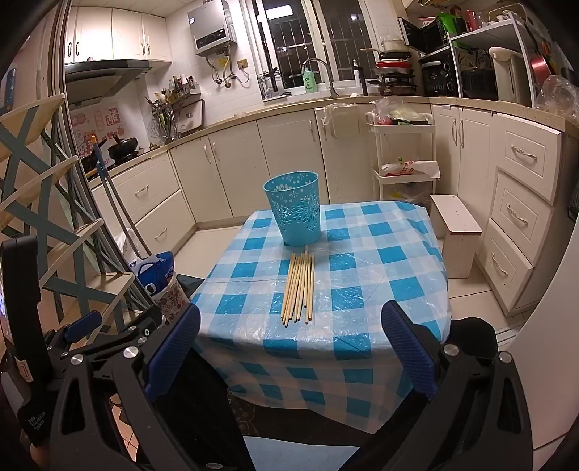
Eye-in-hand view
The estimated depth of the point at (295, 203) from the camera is 48.9 cm.
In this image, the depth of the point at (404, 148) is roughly 119.9 cm.
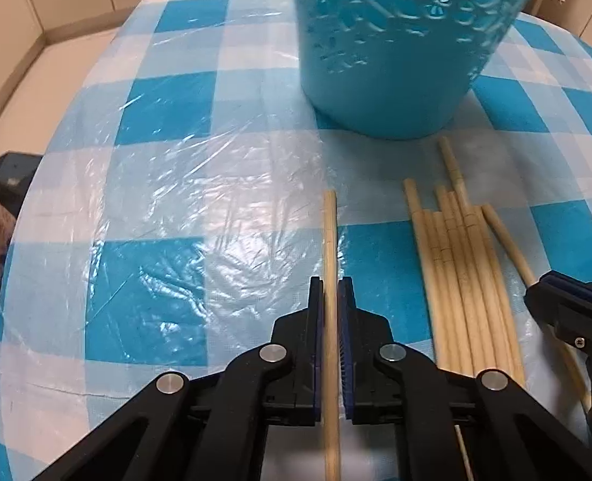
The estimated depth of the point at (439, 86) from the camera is 12.9 cm.
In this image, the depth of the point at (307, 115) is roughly 17.2 cm.
